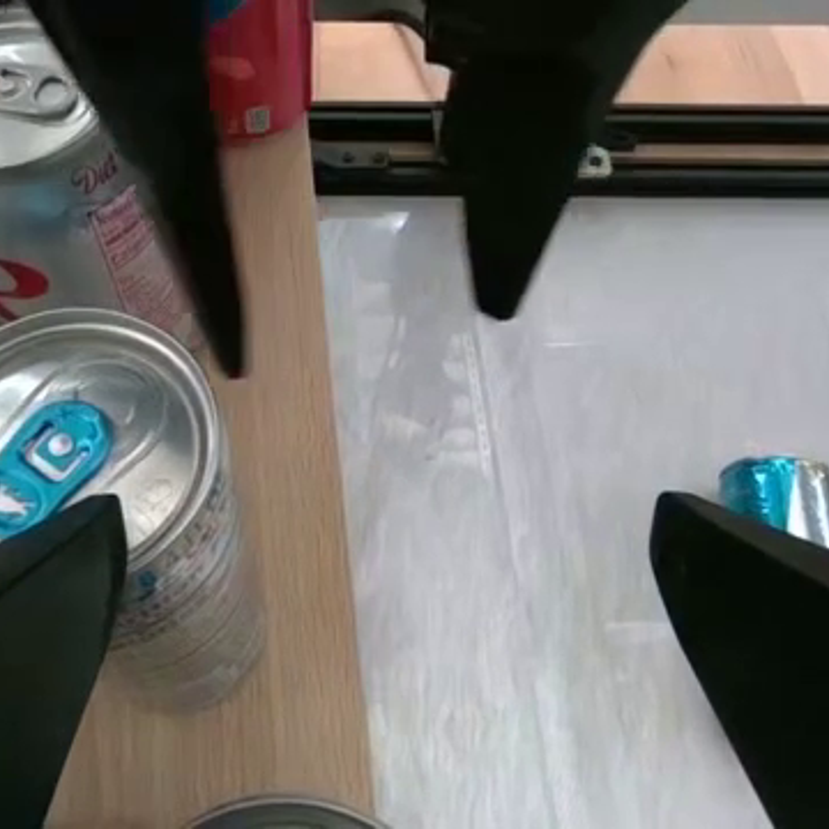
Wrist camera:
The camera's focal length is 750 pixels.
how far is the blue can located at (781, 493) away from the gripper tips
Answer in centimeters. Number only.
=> 33.0
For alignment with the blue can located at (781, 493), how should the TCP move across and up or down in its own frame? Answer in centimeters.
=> 21.4 to the right; 10.7 down
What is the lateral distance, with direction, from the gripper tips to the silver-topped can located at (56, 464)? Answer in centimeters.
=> 5.3 to the left
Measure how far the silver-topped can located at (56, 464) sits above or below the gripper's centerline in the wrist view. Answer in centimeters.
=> 0.5 up
